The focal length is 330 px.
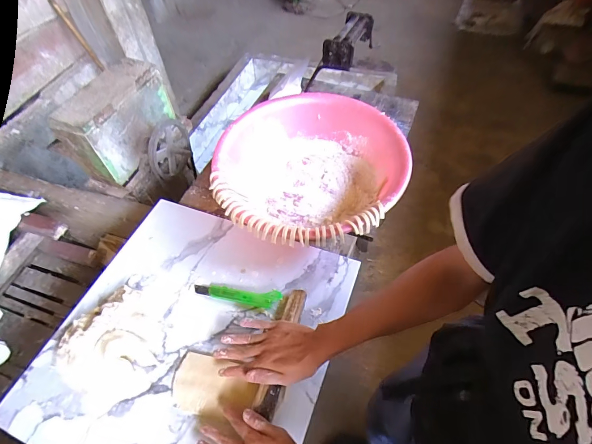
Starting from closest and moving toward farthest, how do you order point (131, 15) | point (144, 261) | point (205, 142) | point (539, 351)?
1. point (539, 351)
2. point (144, 261)
3. point (131, 15)
4. point (205, 142)

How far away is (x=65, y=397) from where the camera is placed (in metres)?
0.557

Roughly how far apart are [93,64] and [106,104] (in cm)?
98.7

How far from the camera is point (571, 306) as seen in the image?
25.4cm

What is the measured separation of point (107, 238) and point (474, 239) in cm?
116.5

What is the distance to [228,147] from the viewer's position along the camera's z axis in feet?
2.471

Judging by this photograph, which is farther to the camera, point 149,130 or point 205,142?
point 205,142

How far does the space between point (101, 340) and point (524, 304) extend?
0.593m

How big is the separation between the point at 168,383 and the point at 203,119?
1.712 metres

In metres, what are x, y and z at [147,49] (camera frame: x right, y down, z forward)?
(-0.790, -0.921, 1.760)

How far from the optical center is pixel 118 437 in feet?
1.714

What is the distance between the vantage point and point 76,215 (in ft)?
3.707

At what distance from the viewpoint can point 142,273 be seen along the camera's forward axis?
0.686 m

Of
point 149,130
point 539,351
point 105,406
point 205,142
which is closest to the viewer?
point 539,351

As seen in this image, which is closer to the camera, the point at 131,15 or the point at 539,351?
the point at 539,351

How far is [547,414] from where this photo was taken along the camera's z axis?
0.894 ft

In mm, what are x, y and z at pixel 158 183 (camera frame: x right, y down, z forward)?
(-467, -131, 1118)

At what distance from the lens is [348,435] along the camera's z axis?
3.859ft

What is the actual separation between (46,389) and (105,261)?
2.042 ft

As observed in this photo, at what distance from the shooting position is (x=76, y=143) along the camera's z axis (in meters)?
0.941

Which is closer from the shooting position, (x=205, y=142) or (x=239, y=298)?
(x=239, y=298)

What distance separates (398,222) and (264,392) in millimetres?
1450

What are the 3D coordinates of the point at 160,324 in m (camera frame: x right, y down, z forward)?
(-0.255, 0.193, 0.621)
